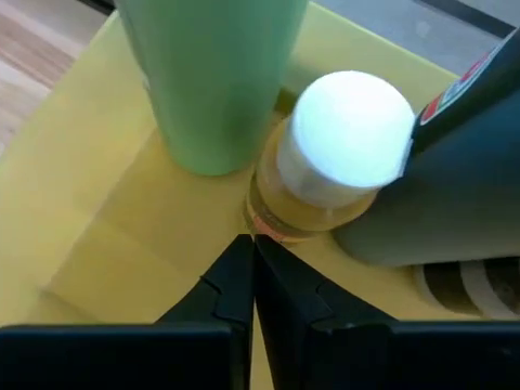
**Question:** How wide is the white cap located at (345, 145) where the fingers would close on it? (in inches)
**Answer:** About 1.0 inches across.

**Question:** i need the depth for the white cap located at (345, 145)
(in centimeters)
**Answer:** Looks like 7.3 centimeters.

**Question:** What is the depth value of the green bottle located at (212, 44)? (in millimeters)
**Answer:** The camera is 76 millimeters from the green bottle located at (212, 44).

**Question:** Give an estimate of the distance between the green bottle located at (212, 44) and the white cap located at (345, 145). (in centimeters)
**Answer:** Close to 3.6 centimeters.

